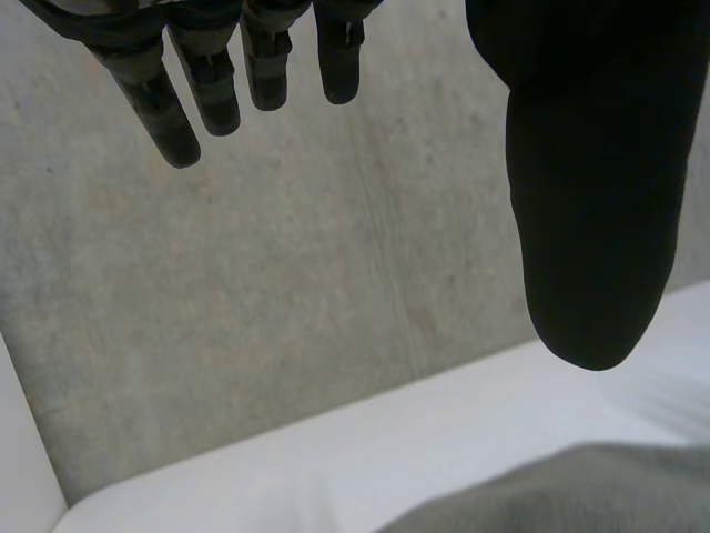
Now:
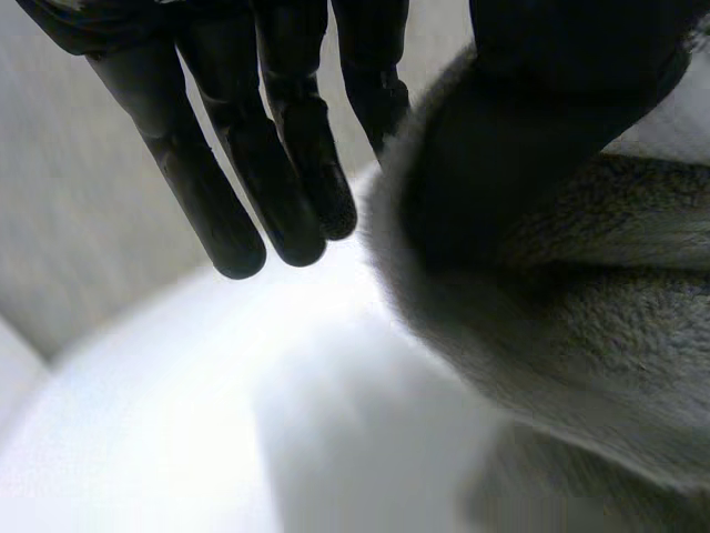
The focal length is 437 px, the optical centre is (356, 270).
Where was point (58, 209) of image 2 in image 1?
[129, 364]
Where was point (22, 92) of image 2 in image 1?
[138, 271]
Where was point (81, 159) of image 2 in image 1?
[162, 329]
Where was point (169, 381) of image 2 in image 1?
out of view
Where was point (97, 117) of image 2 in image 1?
[186, 298]
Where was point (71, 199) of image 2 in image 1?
[142, 358]
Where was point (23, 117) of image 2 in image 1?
[131, 289]
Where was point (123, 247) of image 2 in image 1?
[169, 407]
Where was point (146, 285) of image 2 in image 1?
[177, 445]
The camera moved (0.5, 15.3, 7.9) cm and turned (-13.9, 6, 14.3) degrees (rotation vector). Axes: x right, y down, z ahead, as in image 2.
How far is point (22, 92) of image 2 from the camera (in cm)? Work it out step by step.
In image 1: (138, 271)
Lens distortion: small
Without the rotation = (138, 271) rotated by (13.9, -6, -14.3) degrees = (68, 226)
Shift in y = 226 − 92 = 134 px
Pixels from centre = 226 − 270 = -44 px
Depth = (focal length × move down − pixels from centre × move ahead) ÷ shift = (437 × 15.3 − (-44) × 7.9) ÷ 134 = (6686.1 − (-347.6)) ÷ 134 = 7033.7 ÷ 134 = 52.5 cm
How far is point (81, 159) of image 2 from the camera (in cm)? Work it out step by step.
In image 1: (162, 329)
Lens distortion: small
Without the rotation = (162, 329) rotated by (13.9, -6, -14.3) degrees = (117, 277)
Shift in y = 277 − 159 = 118 px
Pixels from centre = 277 − 270 = 7 px
Depth = (focal length × move down − pixels from centre × move ahead) ÷ shift = (437 × 15.3 − 7 × 7.9) ÷ 118 = (6686.1 − 55.3) ÷ 118 = 6630.8 ÷ 118 = 56.2 cm
